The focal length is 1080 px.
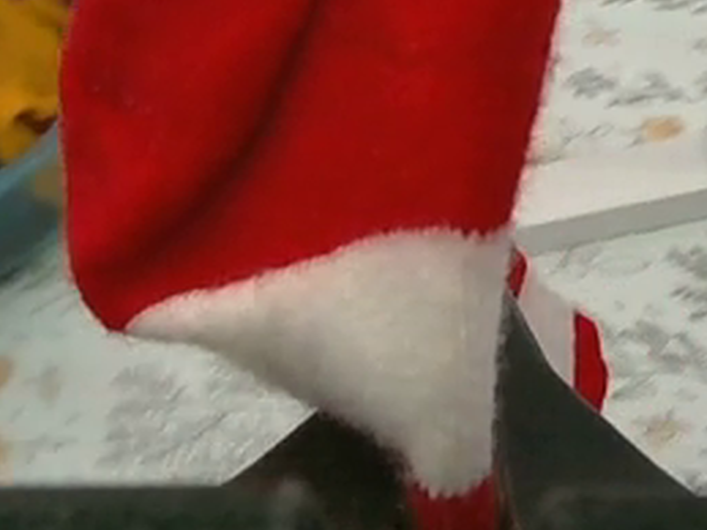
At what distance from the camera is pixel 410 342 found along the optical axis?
0.240 ft

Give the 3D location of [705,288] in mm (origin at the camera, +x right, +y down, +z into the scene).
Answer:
(134, 9, 398)

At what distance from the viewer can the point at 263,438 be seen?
41.0 centimetres

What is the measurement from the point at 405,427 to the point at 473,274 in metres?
0.01

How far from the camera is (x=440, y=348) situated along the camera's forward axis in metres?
0.07

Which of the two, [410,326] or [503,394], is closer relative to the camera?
[410,326]

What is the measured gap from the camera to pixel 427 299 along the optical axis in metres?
0.07

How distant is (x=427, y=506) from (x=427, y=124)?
28 mm

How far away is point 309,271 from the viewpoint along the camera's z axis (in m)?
0.08

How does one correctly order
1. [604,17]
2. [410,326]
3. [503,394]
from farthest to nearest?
[604,17] > [503,394] > [410,326]

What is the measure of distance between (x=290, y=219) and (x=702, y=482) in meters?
0.32

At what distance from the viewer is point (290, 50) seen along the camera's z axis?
0.244 feet

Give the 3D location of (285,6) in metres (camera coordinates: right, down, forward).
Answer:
(-0.005, -0.018, 0.073)

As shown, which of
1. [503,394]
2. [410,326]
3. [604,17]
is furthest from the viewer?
[604,17]

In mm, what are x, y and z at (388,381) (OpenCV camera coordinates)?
(3, 8, 75)

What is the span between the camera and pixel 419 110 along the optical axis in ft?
0.23

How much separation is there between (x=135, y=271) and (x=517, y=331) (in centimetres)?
5.2

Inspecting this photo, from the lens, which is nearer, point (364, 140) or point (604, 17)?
point (364, 140)

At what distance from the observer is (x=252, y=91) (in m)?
0.08

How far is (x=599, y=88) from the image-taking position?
1.528 feet
